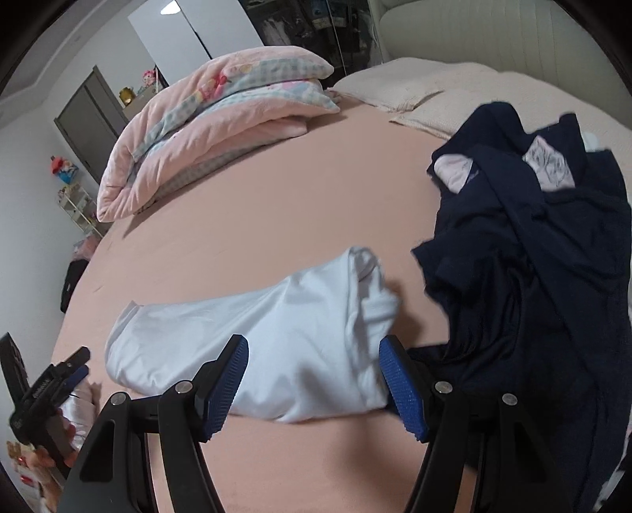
Q1. Please report the distance between the lens and the surface at (437, 396). Answer in millimetres. Roughly is fine.
A1. 66

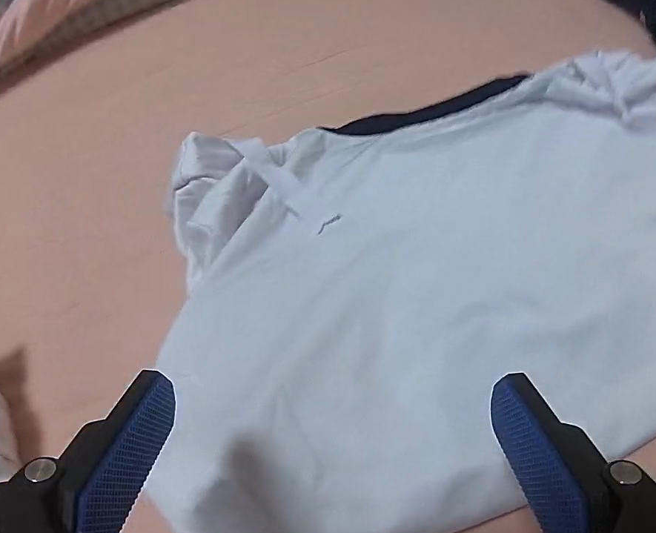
Q2. Please report the distance between the lens and the surface at (528, 23). Answer in millimetres. Roughly is fine.
A2. 360

